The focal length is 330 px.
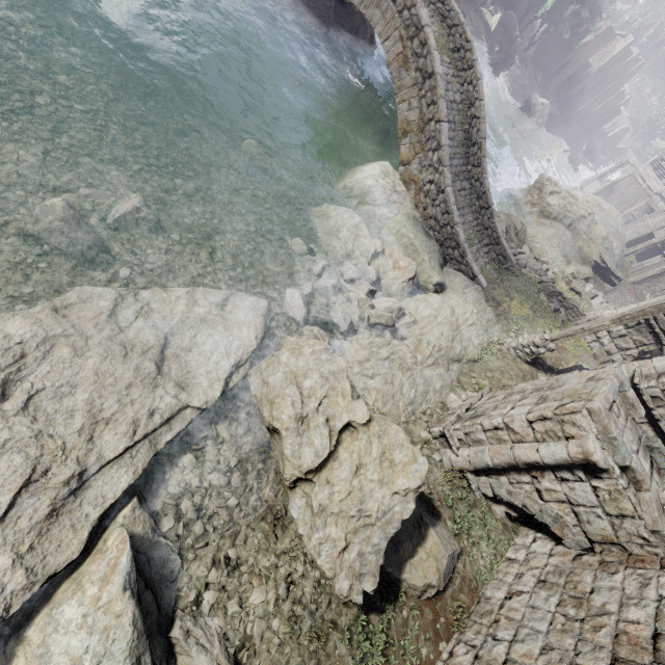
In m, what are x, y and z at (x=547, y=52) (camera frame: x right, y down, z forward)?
(37.77, -49.29, 58.53)

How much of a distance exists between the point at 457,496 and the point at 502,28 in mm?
56572

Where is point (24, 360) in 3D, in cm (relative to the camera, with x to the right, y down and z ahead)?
(-445, 40, 480)

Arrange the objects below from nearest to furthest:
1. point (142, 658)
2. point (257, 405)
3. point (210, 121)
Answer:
1. point (142, 658)
2. point (257, 405)
3. point (210, 121)

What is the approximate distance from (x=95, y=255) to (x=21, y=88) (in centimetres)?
464

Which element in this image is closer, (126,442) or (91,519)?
(91,519)

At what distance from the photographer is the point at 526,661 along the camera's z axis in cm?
496

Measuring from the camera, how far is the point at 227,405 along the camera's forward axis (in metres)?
6.54

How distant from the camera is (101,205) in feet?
24.4

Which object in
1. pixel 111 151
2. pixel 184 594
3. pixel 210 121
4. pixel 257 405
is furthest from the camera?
pixel 210 121

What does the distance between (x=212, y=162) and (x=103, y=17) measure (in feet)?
17.4

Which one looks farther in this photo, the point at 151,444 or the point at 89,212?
the point at 89,212

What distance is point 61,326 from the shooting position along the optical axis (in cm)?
530

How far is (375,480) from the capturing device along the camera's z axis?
510cm

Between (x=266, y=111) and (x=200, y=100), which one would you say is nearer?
(x=200, y=100)

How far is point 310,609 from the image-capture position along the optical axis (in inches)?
208

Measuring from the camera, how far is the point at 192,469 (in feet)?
18.6

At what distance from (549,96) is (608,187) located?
2194cm

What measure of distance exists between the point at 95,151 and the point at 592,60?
90120mm

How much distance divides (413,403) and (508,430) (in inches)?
94.5

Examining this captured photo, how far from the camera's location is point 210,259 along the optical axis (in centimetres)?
823

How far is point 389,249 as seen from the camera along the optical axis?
36.5 ft

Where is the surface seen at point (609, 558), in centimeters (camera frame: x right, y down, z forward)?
(492, 401, 591)
